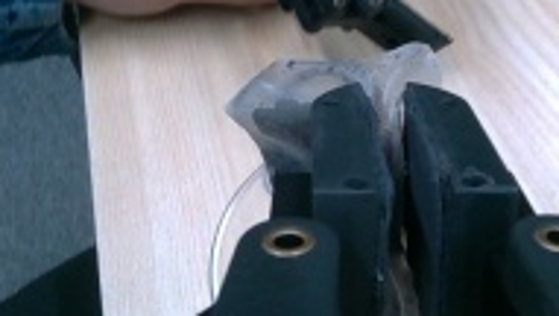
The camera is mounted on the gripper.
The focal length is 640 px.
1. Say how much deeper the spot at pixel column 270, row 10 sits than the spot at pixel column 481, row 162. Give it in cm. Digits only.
24.7
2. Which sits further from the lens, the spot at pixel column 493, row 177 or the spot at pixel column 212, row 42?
spot at pixel column 212, row 42
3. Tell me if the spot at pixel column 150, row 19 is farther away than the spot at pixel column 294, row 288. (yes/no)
yes
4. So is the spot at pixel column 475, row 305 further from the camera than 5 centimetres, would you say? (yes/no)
yes
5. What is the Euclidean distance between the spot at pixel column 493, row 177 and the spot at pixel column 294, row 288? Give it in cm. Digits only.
3.0
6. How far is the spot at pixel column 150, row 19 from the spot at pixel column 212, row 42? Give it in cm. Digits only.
3.9
